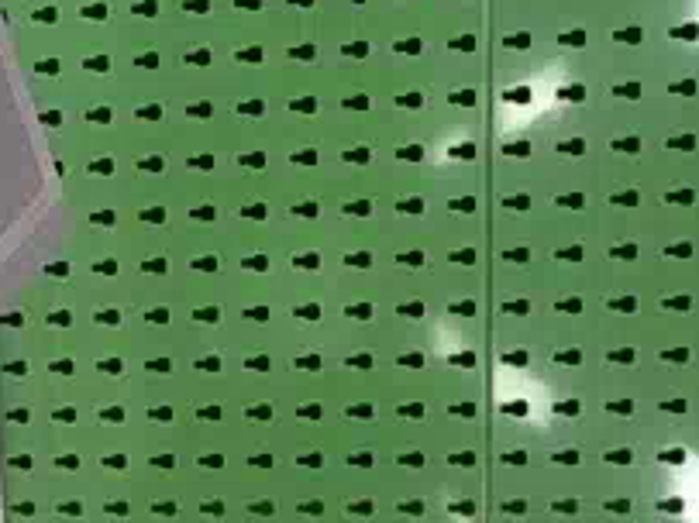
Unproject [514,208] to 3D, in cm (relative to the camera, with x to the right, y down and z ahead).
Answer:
(14.4, -4.6, 71.9)

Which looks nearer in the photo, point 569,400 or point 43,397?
point 43,397

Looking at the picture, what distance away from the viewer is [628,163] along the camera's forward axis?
723mm

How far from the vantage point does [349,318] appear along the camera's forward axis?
69.7cm

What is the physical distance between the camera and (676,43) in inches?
28.41

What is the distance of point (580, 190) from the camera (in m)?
0.719

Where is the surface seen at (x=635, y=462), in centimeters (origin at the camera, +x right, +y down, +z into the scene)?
(25.9, 18.8, 73.5)

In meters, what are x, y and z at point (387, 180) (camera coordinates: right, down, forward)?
(0.030, -0.072, 0.698)

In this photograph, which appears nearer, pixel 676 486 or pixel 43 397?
pixel 43 397

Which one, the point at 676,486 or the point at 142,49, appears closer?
the point at 142,49

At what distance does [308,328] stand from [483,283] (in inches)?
6.46

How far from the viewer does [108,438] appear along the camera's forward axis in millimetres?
679

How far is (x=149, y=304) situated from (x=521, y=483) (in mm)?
388

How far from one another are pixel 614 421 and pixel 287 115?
41.1 centimetres

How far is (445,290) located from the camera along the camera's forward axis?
708 millimetres

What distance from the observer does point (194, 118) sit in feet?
2.213

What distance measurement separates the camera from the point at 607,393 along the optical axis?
0.730 meters

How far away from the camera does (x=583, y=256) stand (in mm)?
723

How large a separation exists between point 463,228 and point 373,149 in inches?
4.25

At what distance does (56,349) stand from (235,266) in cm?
18.8

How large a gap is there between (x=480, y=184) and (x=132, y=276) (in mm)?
327
